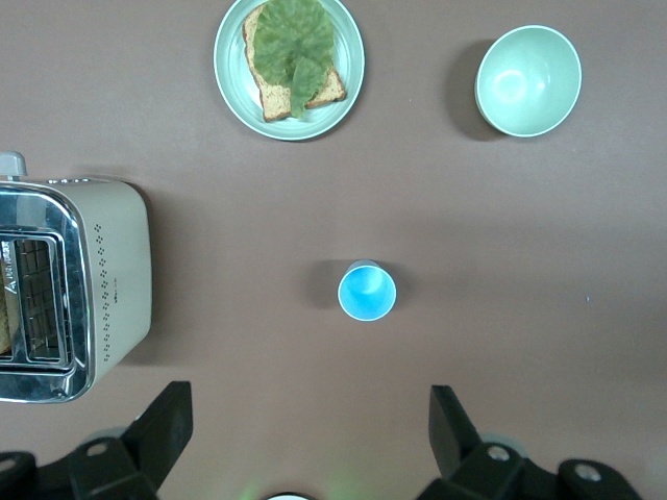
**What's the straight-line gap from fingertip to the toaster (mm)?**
379

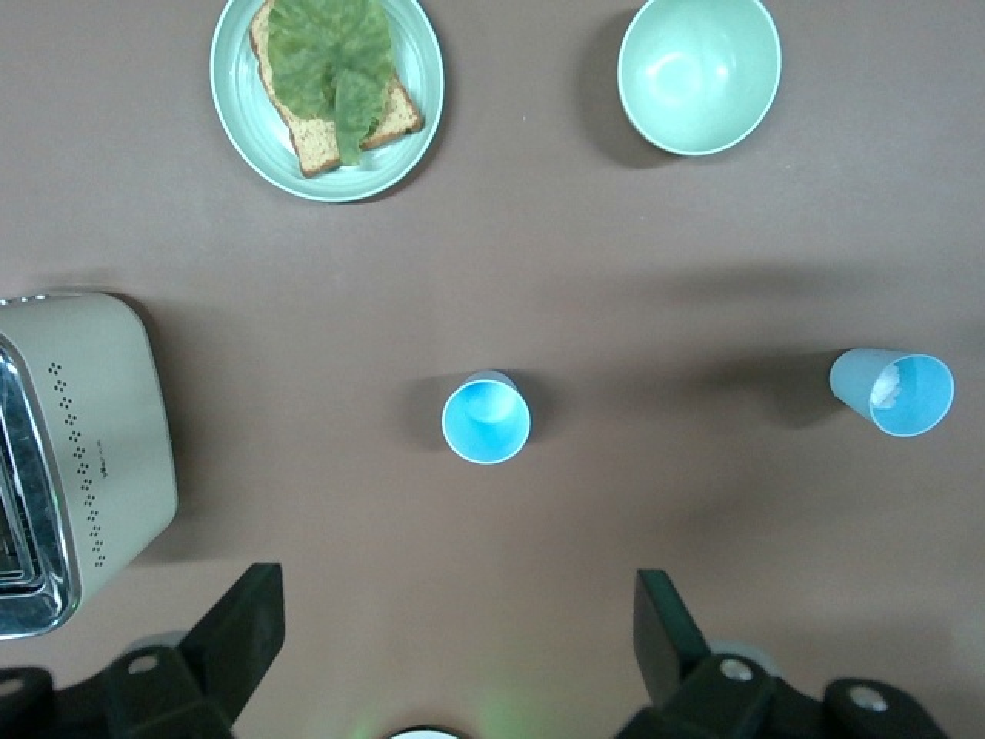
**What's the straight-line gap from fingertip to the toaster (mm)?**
431

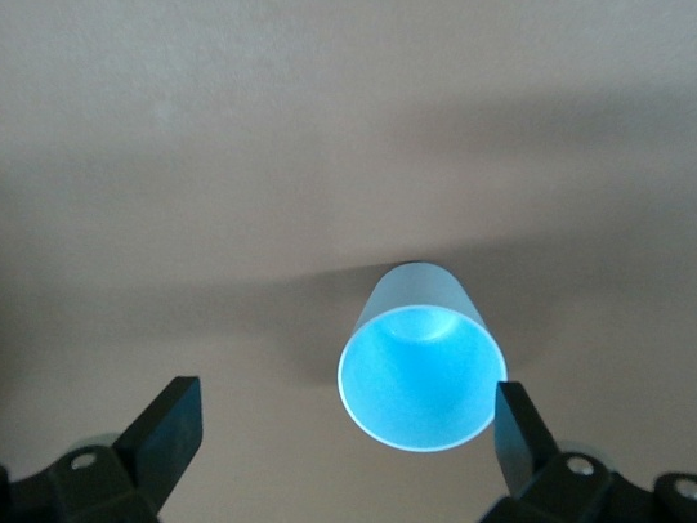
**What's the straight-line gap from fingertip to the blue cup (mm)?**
137

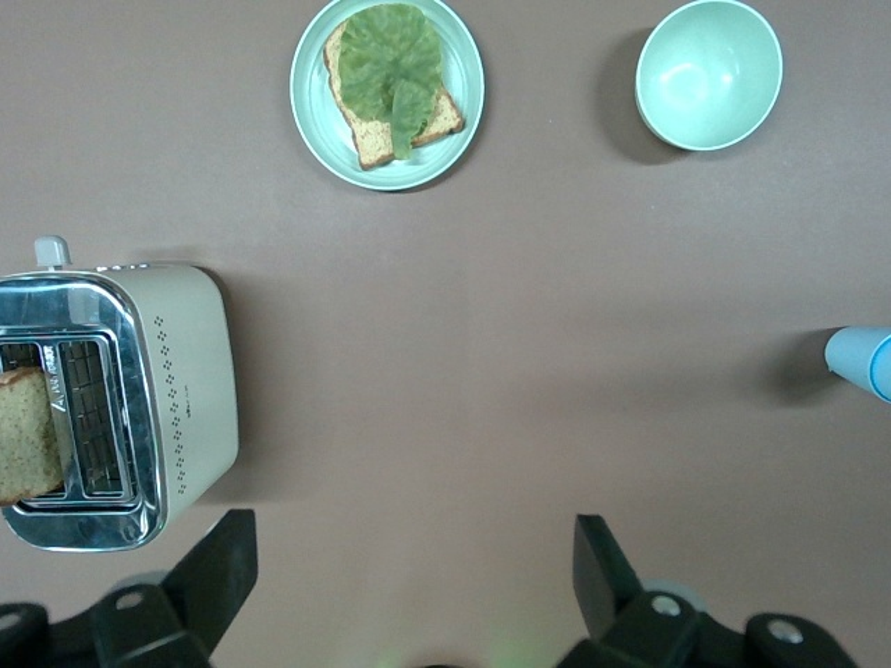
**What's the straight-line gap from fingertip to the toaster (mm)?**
386

